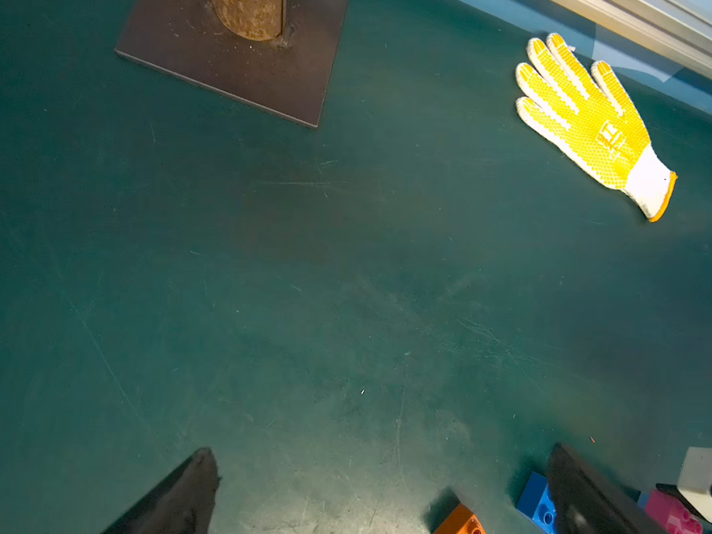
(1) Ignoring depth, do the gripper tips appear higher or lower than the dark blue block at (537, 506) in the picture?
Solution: higher
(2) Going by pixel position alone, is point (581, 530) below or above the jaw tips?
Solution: below
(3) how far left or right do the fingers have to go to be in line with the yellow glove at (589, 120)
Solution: 8.9 inches to the right
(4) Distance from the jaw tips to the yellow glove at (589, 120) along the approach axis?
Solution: 12.7 inches
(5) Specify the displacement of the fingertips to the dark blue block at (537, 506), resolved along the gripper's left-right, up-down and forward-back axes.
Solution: 4.6 inches to the right, 7.3 inches down, 3.2 inches forward
